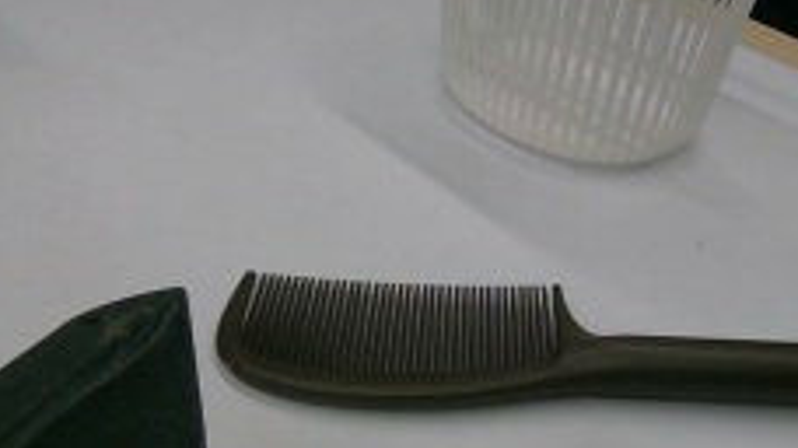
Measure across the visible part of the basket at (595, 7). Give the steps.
Actual size ≈ 12.3 cm
Edge pixels: (442, 7), (750, 7)
Size in the image = 750 − 442 = 308 px
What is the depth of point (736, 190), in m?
0.33
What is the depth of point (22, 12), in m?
0.37
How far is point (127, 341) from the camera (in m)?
0.07
